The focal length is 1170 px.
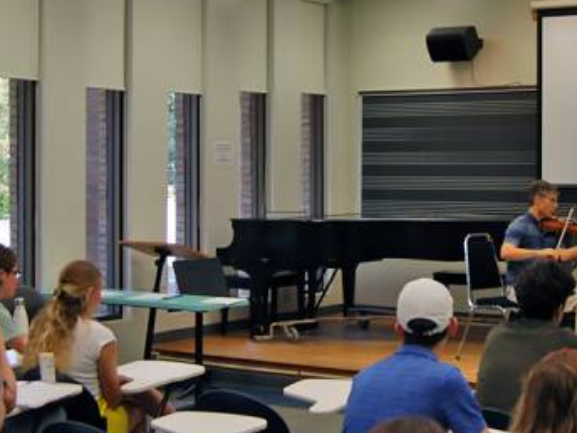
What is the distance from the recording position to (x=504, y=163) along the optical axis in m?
11.2

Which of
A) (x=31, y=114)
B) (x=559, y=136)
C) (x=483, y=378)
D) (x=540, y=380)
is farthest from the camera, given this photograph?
(x=559, y=136)

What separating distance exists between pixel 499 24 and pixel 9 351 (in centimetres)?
711

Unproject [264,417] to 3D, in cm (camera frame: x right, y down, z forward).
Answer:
(-9, 73, 428)

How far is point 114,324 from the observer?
9.48 metres

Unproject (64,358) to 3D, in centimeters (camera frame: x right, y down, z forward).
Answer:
(-90, 57, 473)

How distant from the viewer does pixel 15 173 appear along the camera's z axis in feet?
29.4

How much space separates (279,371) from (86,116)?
2.60m

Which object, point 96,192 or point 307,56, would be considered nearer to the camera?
point 96,192

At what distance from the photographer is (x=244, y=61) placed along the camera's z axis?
35.6 ft

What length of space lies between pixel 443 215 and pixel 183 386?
4.21 metres

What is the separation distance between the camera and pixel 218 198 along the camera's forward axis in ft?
34.4

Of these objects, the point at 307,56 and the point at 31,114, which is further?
the point at 307,56

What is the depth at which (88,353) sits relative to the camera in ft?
15.5

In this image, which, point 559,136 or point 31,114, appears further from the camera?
point 559,136

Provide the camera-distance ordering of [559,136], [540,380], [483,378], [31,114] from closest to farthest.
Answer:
[540,380]
[483,378]
[31,114]
[559,136]

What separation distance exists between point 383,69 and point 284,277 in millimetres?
3000

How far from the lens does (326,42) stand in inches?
466

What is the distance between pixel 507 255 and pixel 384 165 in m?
3.60

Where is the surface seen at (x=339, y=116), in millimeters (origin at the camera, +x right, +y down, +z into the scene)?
(530, -1031, 12045)

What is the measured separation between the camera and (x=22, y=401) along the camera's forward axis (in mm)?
4304

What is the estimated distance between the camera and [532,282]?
4.26 metres

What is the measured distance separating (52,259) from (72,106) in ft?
3.93
